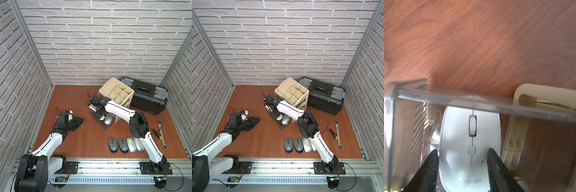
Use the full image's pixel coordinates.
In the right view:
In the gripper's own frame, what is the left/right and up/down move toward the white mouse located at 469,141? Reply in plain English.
0.1 inches to the right and 0.6 inches up.
